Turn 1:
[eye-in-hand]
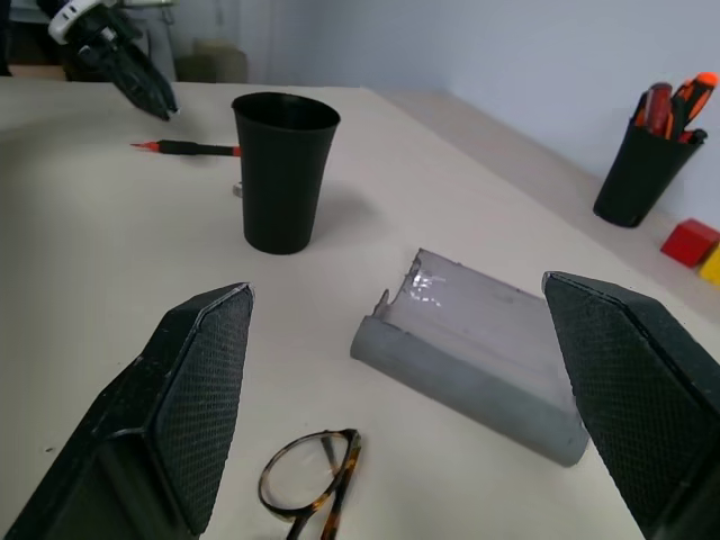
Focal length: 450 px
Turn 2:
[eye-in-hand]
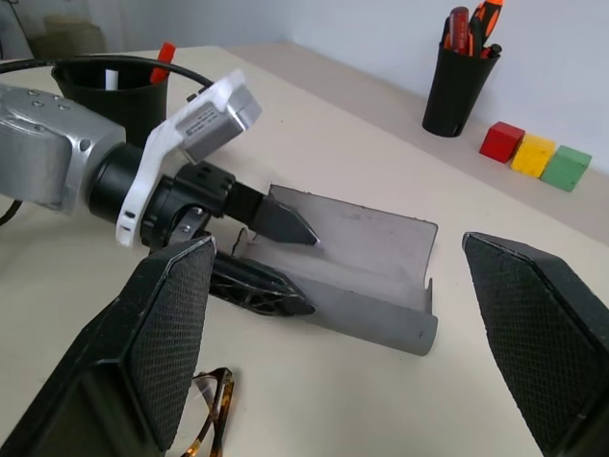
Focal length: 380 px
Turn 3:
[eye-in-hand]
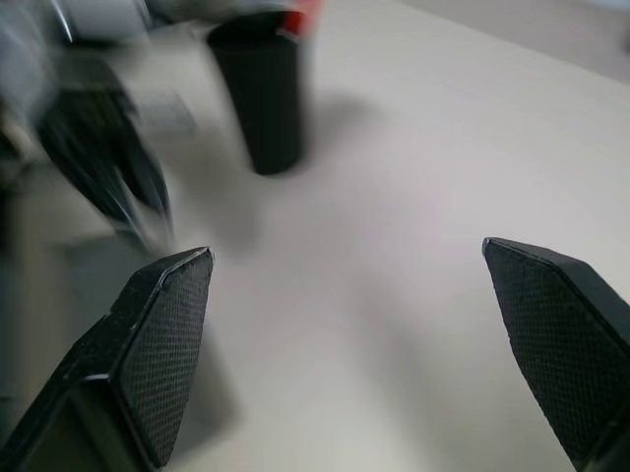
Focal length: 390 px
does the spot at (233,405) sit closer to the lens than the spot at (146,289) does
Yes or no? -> No
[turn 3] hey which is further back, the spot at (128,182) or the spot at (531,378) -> spot at (128,182)
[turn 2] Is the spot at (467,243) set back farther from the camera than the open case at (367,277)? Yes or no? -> No
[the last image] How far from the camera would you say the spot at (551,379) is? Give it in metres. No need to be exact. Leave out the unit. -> 0.07
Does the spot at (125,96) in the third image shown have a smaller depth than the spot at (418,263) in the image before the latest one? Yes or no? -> Yes
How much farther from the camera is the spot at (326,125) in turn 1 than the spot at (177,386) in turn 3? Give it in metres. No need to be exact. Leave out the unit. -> 0.28
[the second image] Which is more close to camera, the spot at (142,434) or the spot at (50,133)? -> spot at (142,434)
